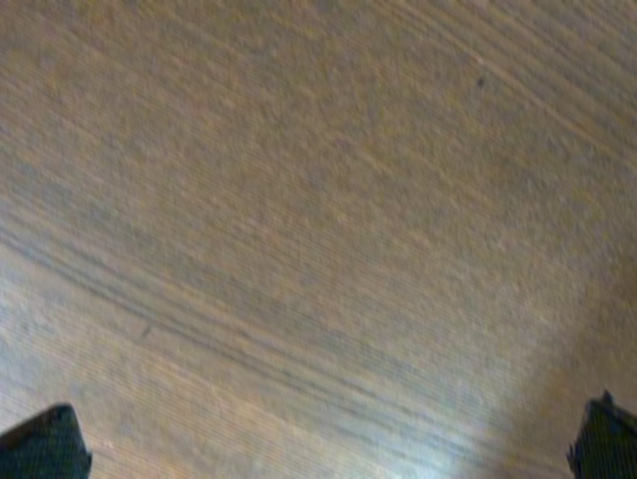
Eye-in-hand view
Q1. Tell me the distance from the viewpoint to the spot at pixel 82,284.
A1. 219 millimetres

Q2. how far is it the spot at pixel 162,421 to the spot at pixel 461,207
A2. 163 millimetres

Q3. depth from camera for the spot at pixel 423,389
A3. 232 millimetres

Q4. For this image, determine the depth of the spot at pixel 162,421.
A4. 228 millimetres

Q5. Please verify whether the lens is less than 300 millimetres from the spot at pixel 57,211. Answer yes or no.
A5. yes

